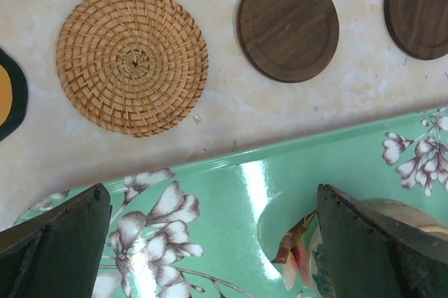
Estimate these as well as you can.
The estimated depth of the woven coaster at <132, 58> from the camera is 25.4 cm.
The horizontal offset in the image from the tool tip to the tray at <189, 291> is 1.8 cm left.
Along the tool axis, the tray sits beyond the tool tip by 1.0 cm.
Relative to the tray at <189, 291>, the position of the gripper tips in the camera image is higher.
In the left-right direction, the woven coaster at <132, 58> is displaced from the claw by 5.9 cm left.
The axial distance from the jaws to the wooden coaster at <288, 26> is 17.8 cm.
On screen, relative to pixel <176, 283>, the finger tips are higher.
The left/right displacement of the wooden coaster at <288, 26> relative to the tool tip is 6.0 cm right.
